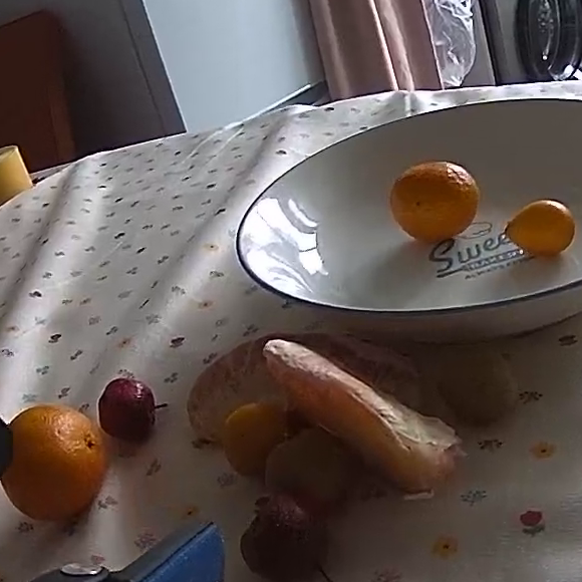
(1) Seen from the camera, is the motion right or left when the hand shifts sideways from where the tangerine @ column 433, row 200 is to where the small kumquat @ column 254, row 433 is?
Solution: left
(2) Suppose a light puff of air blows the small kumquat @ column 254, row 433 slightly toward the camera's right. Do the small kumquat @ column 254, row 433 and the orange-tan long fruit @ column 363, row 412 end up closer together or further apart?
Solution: closer together
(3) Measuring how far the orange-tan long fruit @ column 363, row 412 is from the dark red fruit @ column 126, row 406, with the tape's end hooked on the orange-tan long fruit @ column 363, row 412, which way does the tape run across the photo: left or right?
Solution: left
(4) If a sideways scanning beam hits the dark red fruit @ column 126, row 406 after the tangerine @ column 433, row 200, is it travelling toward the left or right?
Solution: left
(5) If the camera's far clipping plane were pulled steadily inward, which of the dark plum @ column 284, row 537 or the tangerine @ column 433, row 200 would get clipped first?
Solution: the tangerine
